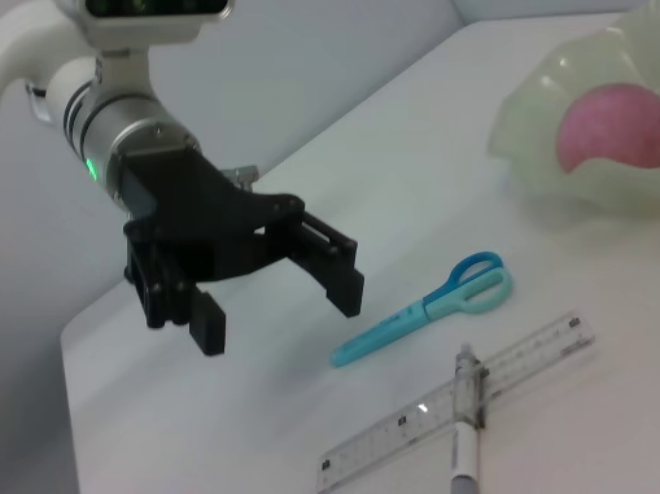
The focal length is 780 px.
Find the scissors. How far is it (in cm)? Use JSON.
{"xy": [424, 307], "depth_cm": 48.2}
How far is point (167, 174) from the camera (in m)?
0.445
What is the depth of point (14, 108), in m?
0.825
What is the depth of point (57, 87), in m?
0.517
